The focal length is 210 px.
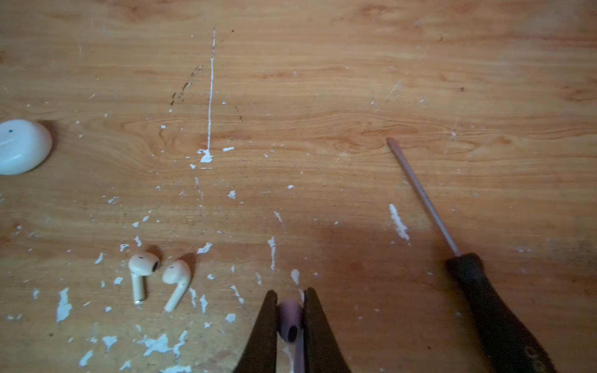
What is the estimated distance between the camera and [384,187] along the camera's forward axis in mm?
181

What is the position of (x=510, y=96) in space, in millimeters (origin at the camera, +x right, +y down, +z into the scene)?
(227, -82, 217)

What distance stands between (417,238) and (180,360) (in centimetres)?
18.6

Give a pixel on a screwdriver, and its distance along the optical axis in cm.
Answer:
(490, 307), 13.0 cm

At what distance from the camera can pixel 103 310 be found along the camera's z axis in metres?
0.15

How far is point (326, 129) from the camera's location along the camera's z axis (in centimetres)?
20.4

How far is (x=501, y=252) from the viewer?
15.9 centimetres

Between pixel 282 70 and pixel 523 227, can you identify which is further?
pixel 282 70

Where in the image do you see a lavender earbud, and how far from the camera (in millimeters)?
(289, 318), 83 millimeters

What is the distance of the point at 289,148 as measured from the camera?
0.645ft

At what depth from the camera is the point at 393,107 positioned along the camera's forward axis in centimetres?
21.4

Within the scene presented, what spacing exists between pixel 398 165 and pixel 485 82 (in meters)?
0.15

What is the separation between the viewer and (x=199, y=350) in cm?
13.9

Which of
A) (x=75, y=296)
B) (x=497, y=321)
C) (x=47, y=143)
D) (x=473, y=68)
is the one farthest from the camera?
(x=473, y=68)

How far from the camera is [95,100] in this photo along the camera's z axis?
0.22m

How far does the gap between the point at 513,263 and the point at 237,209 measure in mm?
215

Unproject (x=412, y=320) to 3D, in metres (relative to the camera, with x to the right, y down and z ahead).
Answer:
(0.083, 0.090, 0.144)

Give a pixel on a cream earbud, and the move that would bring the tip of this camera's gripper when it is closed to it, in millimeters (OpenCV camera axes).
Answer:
(144, 263), offset (-104, 5, 55)

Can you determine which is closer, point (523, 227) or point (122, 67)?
point (523, 227)

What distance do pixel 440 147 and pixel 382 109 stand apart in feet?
0.21
